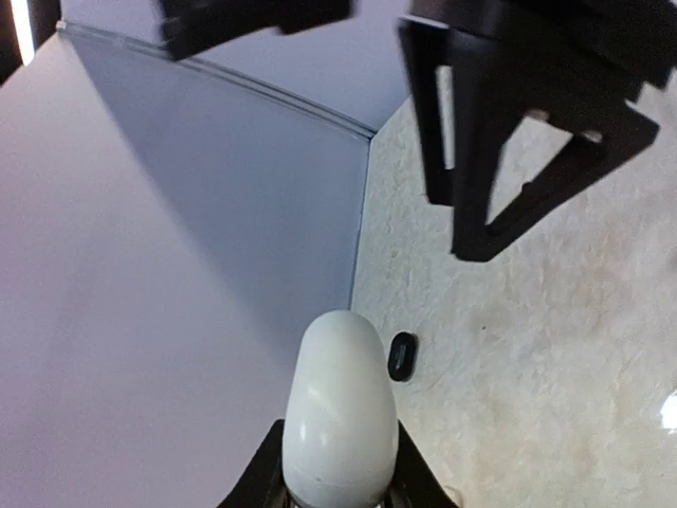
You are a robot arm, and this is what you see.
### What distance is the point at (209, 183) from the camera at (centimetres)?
70.5 cm

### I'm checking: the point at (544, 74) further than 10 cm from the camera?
nope

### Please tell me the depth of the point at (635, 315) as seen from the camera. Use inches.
8.1 in

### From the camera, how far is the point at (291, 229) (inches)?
29.4 in

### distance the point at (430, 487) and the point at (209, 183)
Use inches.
28.6 in

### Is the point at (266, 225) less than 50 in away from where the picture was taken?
yep

